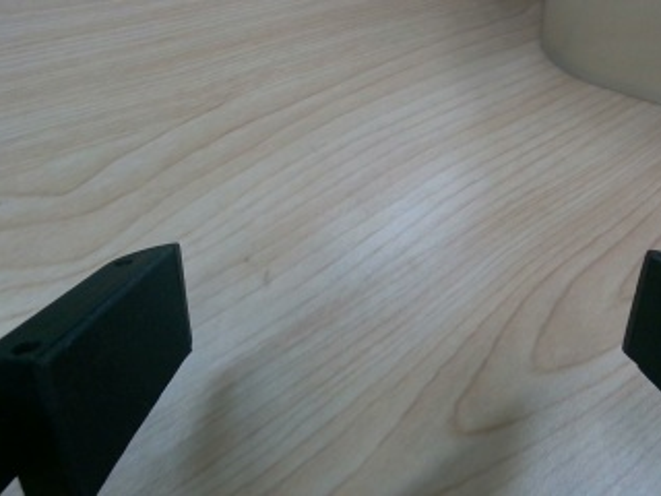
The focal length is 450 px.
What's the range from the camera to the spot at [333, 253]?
around 13.2 centimeters
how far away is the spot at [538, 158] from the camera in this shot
around 15.9 centimeters
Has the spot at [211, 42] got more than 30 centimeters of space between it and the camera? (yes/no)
no
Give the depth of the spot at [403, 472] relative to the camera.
around 10.1 centimeters
